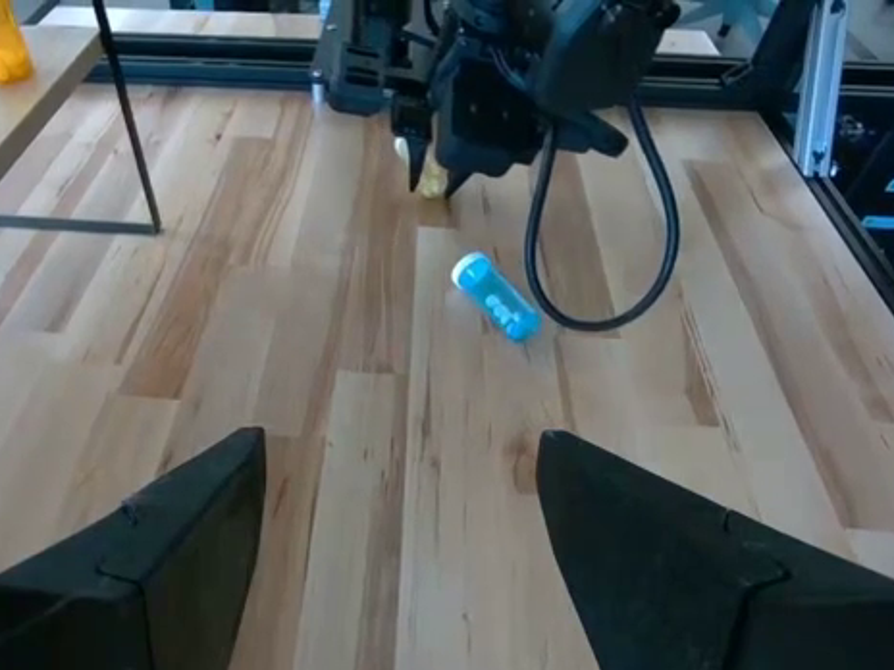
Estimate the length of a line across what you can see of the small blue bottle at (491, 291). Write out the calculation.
True span: about 6.8 cm
Opposite edges: (460, 259), (532, 334)
Span in pixels = sqrt((532 - 460)^2 + (334 - 259)^2) = 104 px
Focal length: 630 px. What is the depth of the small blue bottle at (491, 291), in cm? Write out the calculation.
Depth = focal length * true span / span in pixels = 630 * 6.8 / 104 = 41.2 cm
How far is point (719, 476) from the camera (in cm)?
33.3
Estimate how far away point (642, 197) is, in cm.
49.9
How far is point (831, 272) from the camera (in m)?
0.44
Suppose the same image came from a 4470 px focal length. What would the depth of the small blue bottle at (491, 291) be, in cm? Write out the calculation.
Depth = focal length * true span / span in pixels = 4470 * 6.8 / 104 = 292.3 cm
